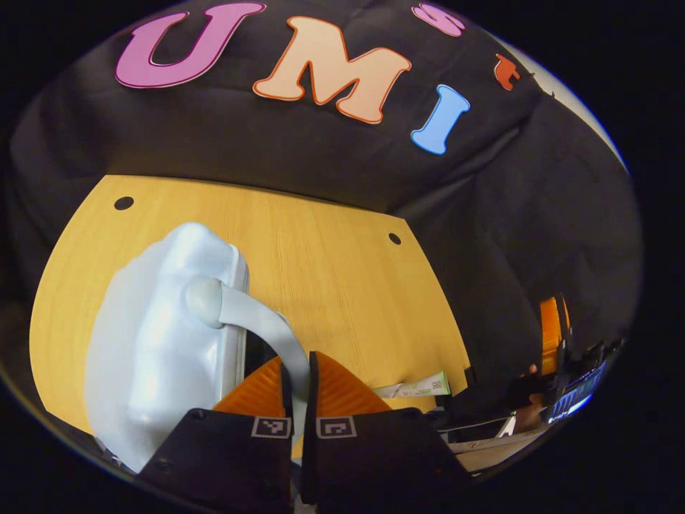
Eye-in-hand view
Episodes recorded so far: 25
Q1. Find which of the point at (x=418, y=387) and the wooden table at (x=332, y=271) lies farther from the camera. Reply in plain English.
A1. Given the point at (x=418, y=387) and the wooden table at (x=332, y=271), the farther one from the lens is the wooden table.

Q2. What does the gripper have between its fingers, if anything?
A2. A pale, curved handle

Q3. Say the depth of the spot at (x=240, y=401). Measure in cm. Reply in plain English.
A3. Looking through the camera, the spot at (x=240, y=401) is about 7.6 cm away.

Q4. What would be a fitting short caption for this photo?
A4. Gripper at work over a wooden table

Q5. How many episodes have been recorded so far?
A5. 25 episodes

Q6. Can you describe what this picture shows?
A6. A fisheye view shows a gripper with orange fingers around the curved handle of a pale, rounded object on a wooden table, with colorful letters on a black cloth behind it.

